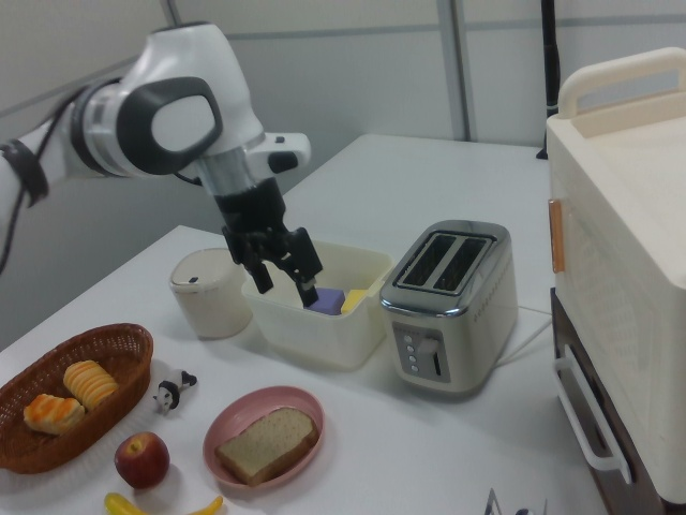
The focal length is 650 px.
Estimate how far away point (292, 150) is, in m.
0.714
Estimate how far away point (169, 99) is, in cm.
62.1
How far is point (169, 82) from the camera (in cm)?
63.5
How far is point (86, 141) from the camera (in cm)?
65.3
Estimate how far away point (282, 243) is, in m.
0.763
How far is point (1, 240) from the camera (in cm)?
55.5
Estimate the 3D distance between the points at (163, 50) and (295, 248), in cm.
25.0
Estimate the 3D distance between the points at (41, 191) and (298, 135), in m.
0.279
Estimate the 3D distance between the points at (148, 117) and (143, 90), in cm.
2.9
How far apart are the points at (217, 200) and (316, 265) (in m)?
0.138
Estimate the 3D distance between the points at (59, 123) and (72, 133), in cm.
2.0
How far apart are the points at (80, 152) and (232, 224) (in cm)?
17.9
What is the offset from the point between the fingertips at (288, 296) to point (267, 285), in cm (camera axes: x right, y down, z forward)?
-3.1, -1.3, 2.9
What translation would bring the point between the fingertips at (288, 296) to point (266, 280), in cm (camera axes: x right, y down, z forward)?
-3.2, -2.0, 2.6
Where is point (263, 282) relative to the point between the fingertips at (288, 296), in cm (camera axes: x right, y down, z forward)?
-3.6, -1.7, 2.3
